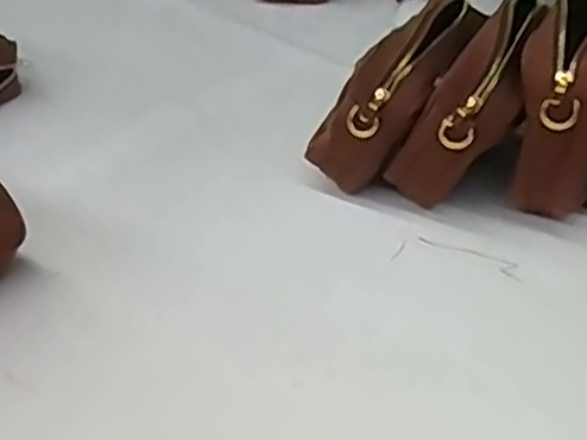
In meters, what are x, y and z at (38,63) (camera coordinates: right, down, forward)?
(-0.310, -0.189, 0.922)

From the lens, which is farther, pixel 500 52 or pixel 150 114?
pixel 150 114

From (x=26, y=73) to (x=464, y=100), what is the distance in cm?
57.3

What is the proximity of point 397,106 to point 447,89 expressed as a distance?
4.2 centimetres

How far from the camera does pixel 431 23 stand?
2.034ft

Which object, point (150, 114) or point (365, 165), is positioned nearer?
point (365, 165)

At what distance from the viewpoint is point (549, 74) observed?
0.544m

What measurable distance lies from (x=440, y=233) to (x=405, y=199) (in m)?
0.045

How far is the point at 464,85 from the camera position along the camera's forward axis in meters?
0.556

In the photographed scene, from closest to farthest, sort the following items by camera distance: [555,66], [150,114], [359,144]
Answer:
[555,66]
[359,144]
[150,114]

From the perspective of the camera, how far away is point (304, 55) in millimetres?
1041

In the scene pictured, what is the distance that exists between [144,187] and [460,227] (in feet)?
0.862

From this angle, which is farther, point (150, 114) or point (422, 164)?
point (150, 114)

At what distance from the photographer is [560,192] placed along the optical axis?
57.3 centimetres

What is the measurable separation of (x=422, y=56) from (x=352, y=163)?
93mm

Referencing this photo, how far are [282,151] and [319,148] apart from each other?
0.494ft

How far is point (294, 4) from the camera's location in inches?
45.41

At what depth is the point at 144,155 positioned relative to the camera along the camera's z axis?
693mm

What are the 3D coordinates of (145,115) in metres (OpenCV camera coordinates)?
(-0.145, -0.101, 0.747)

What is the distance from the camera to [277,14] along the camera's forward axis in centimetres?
113.8

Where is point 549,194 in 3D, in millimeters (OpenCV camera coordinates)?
(182, -17, 574)

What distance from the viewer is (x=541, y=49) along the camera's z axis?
21.74 inches

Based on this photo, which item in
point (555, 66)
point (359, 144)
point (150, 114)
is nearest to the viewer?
point (555, 66)
